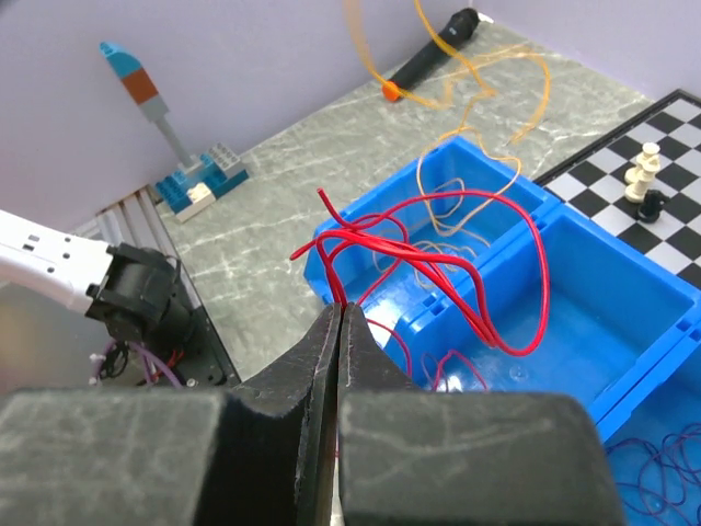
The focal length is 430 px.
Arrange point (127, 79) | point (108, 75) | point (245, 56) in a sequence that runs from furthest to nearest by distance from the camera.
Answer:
1. point (245, 56)
2. point (108, 75)
3. point (127, 79)

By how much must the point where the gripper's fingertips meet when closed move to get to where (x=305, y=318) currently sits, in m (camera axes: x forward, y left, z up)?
(0.384, 0.061, -0.052)

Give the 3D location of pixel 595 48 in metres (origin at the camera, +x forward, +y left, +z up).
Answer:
(0.676, -0.375, 0.336)

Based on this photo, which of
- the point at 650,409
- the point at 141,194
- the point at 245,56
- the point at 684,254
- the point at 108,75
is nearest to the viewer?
the point at 650,409

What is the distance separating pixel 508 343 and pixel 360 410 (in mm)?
473

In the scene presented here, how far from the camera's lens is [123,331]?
0.443 meters

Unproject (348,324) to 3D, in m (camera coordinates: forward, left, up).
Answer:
(0.120, 0.003, -0.018)

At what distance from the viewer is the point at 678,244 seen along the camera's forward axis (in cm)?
47.7

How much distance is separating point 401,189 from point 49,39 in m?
0.459

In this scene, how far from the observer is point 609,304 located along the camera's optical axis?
0.433 m

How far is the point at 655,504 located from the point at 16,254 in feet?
1.970

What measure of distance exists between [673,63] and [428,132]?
0.346 m

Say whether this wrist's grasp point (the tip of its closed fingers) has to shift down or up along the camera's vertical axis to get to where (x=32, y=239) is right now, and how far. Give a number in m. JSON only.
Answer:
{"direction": "up", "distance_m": 0.038}

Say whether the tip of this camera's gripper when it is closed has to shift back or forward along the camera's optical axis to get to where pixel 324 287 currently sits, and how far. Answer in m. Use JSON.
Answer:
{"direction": "forward", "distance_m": 0.337}

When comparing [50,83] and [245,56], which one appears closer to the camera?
[50,83]

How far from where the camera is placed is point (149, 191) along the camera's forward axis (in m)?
0.714

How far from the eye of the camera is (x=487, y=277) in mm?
403

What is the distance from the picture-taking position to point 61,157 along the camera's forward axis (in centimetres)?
61.2

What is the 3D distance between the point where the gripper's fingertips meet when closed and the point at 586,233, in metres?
0.341

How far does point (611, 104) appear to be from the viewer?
2.108 feet

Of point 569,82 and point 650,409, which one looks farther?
point 569,82

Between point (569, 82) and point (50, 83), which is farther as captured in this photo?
point (569, 82)

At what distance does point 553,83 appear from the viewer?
0.690m

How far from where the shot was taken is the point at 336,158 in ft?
2.234

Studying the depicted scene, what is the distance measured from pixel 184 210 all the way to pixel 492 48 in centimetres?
60.2

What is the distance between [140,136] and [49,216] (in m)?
0.189

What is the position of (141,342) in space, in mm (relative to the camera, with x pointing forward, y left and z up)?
(494, 251, -94)
